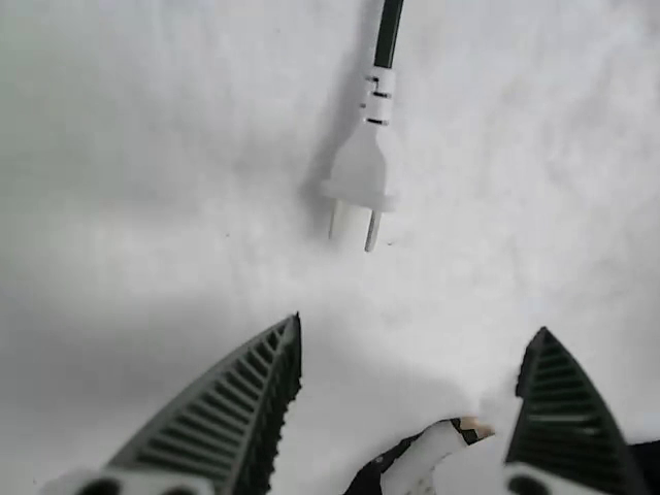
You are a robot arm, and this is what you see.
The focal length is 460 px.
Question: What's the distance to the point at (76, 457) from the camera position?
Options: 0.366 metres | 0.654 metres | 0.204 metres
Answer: 0.204 metres

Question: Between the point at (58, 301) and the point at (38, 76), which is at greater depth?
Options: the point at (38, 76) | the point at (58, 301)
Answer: the point at (58, 301)

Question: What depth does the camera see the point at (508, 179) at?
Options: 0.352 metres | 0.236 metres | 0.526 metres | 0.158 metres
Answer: 0.158 metres

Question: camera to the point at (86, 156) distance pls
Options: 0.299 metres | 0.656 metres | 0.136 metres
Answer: 0.136 metres

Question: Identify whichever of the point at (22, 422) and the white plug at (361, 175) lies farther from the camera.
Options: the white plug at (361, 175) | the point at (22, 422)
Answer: the point at (22, 422)

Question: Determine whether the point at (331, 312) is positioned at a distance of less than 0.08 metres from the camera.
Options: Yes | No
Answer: No

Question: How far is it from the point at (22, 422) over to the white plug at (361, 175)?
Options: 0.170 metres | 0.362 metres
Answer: 0.170 metres

